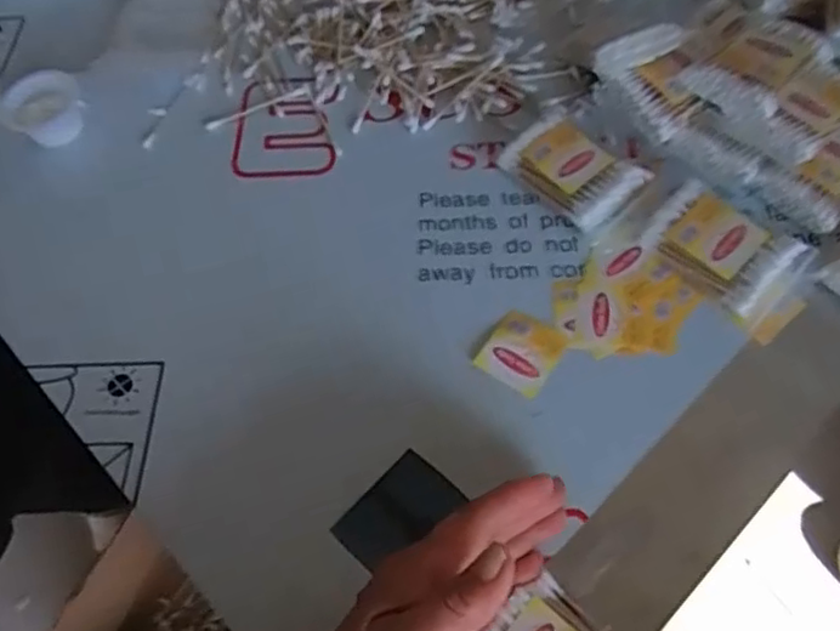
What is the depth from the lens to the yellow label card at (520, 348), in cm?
42.3
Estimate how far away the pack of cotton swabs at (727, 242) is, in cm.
43.3
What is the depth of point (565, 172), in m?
0.46
